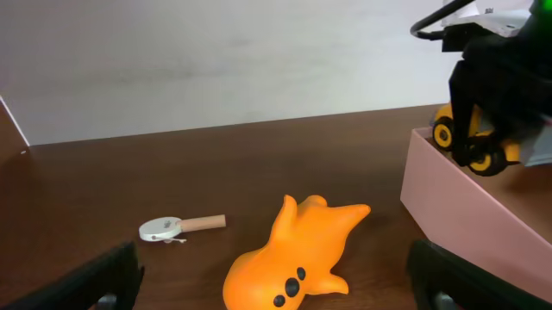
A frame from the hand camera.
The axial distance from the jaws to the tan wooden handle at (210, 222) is 199 mm.
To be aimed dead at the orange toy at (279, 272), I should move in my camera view down.
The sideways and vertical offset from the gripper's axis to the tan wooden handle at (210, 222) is 81 mm to the left and 151 mm down.
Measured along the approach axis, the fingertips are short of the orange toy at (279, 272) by 82 mm.
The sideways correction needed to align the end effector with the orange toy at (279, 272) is 2 mm to the right.
